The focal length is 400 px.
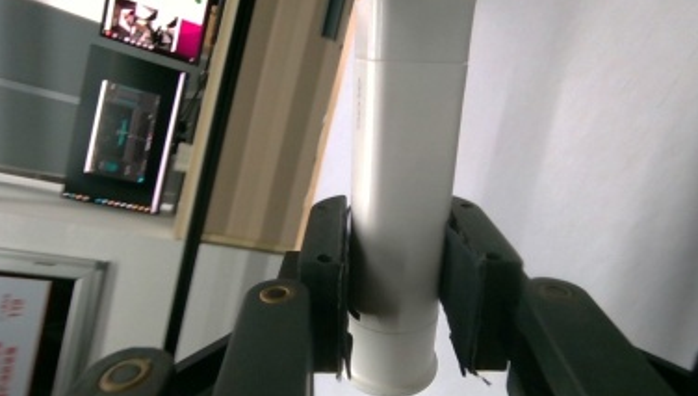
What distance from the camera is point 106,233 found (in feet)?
4.249

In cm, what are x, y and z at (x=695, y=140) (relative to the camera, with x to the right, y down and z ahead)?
(10.4, -1.7, 12.0)

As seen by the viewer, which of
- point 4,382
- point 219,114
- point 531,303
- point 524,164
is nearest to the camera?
point 531,303

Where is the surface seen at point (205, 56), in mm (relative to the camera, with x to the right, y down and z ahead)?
(-606, -594, 1706)

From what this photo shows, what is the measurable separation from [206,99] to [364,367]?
4.579 ft

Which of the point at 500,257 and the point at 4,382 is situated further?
the point at 4,382

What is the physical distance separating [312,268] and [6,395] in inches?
68.56

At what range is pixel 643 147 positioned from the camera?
0.133 meters

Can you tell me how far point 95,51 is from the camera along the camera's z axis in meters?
1.609

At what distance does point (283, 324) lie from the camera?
0.062 meters

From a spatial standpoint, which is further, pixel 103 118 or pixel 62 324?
pixel 103 118

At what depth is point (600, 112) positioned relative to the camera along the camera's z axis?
0.151 m

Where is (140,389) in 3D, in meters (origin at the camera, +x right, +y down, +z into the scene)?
(-0.027, 0.025, 0.052)

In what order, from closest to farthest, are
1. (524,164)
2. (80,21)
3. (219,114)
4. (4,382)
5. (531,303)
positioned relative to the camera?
(531,303) → (524,164) → (219,114) → (4,382) → (80,21)

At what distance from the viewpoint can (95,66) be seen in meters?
1.618

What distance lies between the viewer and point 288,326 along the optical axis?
6.2 centimetres

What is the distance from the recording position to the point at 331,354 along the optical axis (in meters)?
0.078

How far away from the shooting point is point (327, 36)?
4.885 feet

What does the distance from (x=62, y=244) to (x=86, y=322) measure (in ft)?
0.898

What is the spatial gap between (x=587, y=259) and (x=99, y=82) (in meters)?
1.909

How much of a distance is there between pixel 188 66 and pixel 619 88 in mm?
1811
